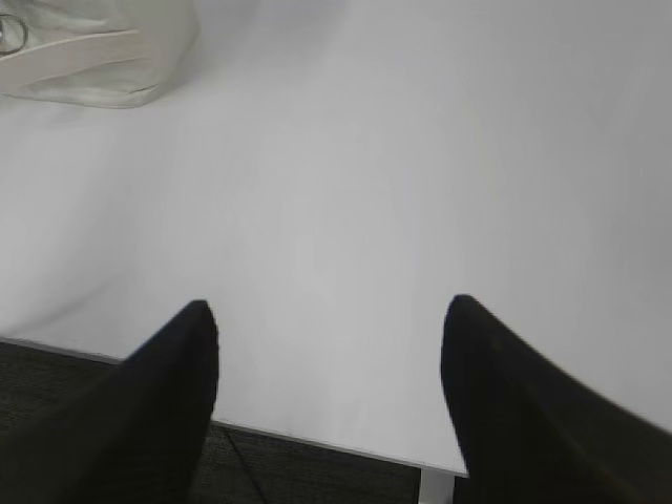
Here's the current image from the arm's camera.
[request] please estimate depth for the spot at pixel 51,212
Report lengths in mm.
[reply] about 400 millimeters
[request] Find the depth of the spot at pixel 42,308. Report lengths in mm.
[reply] about 365 millimeters
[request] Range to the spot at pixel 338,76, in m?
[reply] about 0.468 meters
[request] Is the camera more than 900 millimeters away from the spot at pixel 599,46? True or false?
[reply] false
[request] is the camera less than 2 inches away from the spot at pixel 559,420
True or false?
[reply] false
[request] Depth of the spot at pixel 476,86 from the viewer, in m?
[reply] about 0.463 meters
